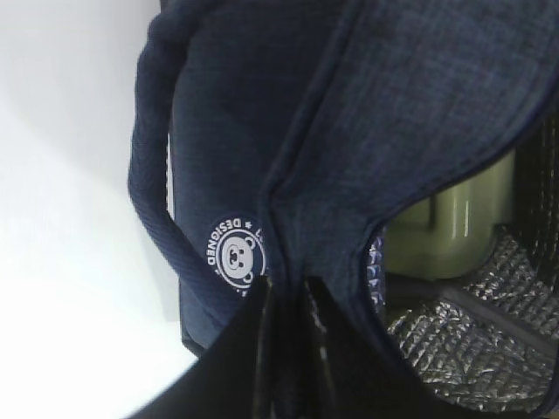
- the spot at pixel 189,353 camera distance (mm): 217
- the spot at pixel 41,397 camera range (mm): 198
- Euclidean the spot at pixel 35,374–the spot at pixel 85,58 (mm): 142
- the spot at pixel 27,374 depth estimate (mm): 194
- the spot at pixel 85,58 z-depth (mm): 178
